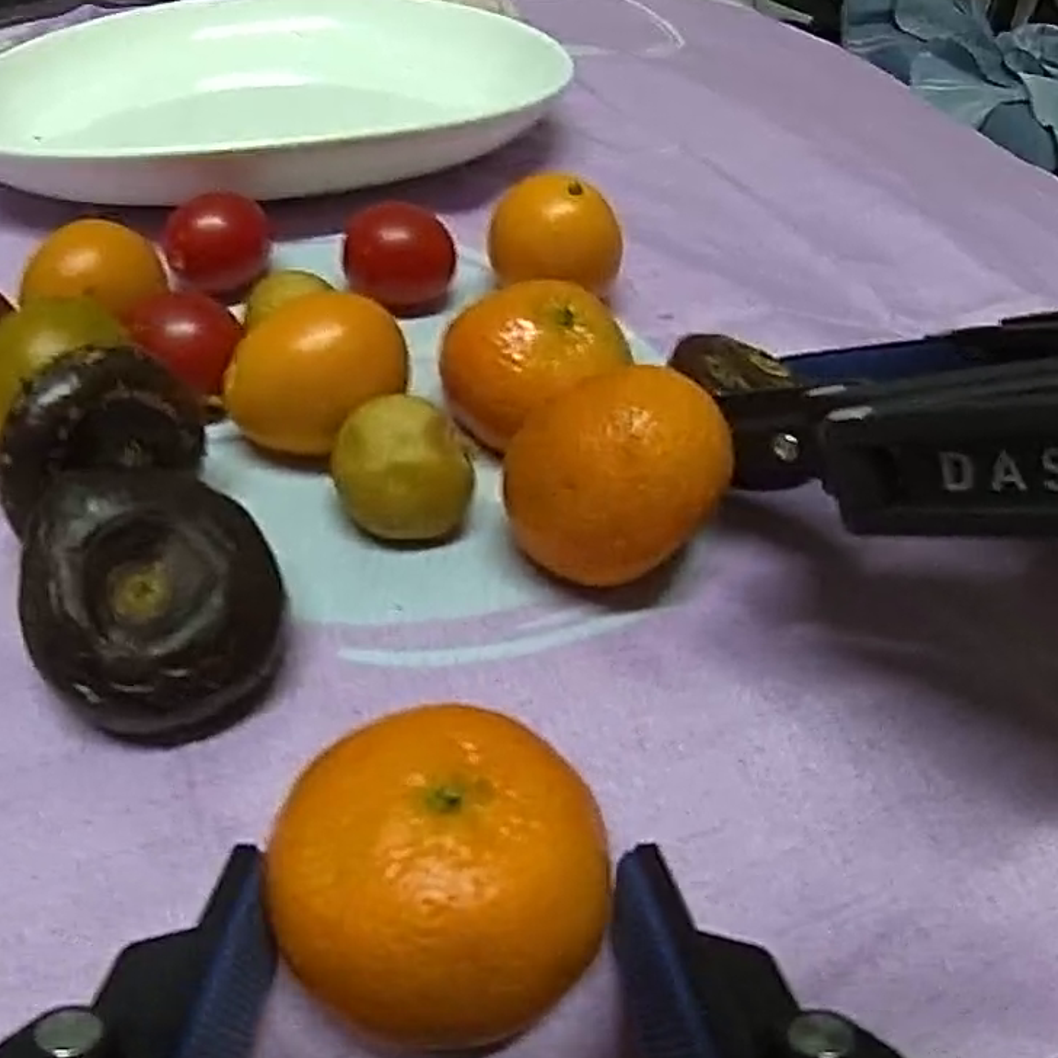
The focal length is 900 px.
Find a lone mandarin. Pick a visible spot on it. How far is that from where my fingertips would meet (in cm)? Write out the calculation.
Where the fingertips would meet: pixel (440, 870), depth ≈ 13.1 cm
Lone mandarin: pixel (439, 874), depth ≈ 9.8 cm
Ahead = object depth - fingertip depth = 9.8 - 13.1 = -3.3 cm
Right of the fingertips ≈ 0.0 cm
Down from the fingertips ≈ -0.8 cm
Distance = sqrt(ahead^2 + right^2 + down^2) = sqrt((-3.3)^2 + 0.0^2 + (-0.8)^2) = 3.4 cm
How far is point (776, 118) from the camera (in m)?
0.361
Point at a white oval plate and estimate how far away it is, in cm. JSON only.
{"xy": [255, 96], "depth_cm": 33.2}
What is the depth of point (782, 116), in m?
0.363
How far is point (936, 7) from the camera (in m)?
0.873
